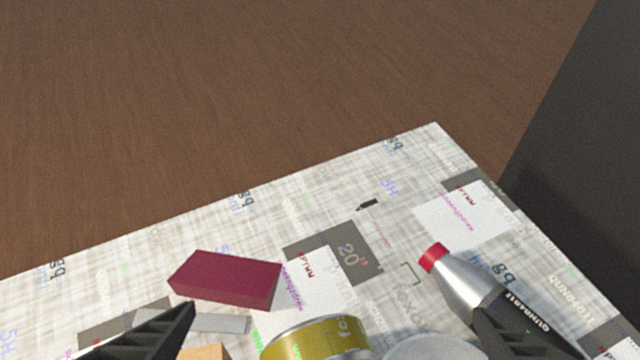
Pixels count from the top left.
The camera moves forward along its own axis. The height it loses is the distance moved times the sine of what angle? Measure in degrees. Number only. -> 51
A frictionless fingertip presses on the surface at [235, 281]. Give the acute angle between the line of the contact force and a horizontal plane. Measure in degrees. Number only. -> 58
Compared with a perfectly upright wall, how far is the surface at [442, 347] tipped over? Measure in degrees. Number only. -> 26
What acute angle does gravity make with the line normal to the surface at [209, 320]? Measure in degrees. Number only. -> 0
